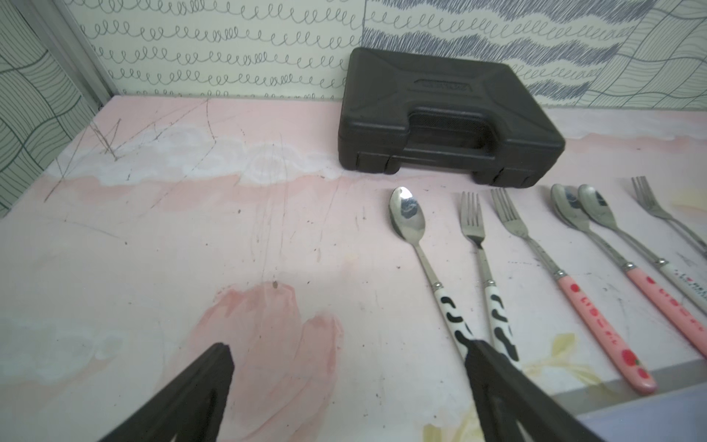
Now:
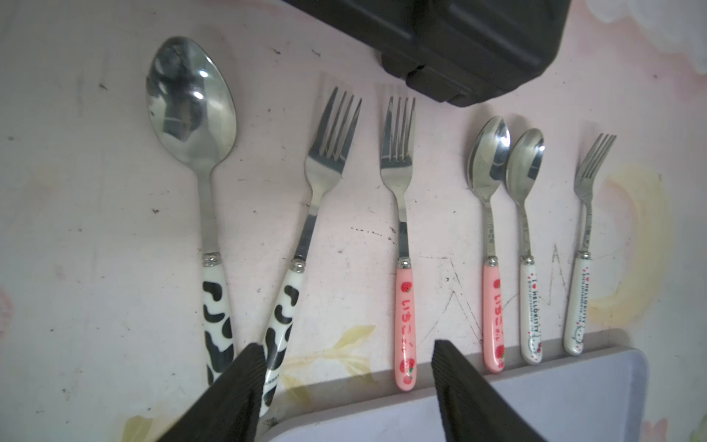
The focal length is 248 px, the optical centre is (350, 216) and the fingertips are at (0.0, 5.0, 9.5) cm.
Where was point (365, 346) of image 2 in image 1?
[577, 353]
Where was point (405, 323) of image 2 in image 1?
[596, 317]
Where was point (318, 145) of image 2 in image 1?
[465, 221]
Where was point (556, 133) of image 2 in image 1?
[600, 187]
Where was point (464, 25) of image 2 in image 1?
[516, 143]
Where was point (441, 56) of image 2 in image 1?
[511, 160]
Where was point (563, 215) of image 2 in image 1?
[661, 231]
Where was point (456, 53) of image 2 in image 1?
[519, 154]
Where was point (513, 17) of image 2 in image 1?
[536, 134]
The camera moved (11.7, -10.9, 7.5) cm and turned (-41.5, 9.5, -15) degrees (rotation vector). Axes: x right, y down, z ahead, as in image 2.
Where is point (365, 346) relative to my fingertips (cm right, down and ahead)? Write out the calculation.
Match in image 1: (577, 353)
Lens distortion: small
Corrected for the turn = (577, 353) rotated by (41.5, -9.5, 15) degrees = (474, 195)
Disparity in y = 195 − 346 = -151 px
Pixels from centre = 195 − 216 = -21 px
Depth = (focal length × move down − pixels from centre × move ahead) / disparity = (248 × (-10.9) − (-21) × 7.5) / (-151) = (-2703.2 − (-157.5)) / (-151) = -2545.7 / (-151) = 16.9 cm
Right of the camera ≈ 1.0 cm
Down from the camera ≈ 8.3 cm
From the fingertips = (right, down, depth) − fingertips = (1.0, 8.3, 16.9) − (0.0, 5.0, 9.5) = (1.0, 3.3, 7.4) cm
Between the fingers? no
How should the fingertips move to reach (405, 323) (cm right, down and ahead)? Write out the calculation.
Match in image 1: (596, 317)
Lens distortion: small
Corrected for the turn = (596, 317) rotated by (41.5, -9.5, 15) degrees = (505, 175)
Disparity in y = 175 − 323 = -148 px
Pixels from centre = 175 − 216 = -41 px
Depth = (focal length × move down − pixels from centre × move ahead) / disparity = (248 × (-10.9) − (-41) × 7.5) / (-148) = (-2703.2 − (-307.5)) / (-148) = -2395.7 / (-148) = 16.2 cm
Right of the camera ≈ 3.6 cm
Down from the camera ≈ 6.5 cm
From the fingertips = (right, down, depth) − fingertips = (3.6, 6.5, 16.2) − (0.0, 5.0, 9.5) = (3.6, 1.5, 6.7) cm
Between the fingers? no
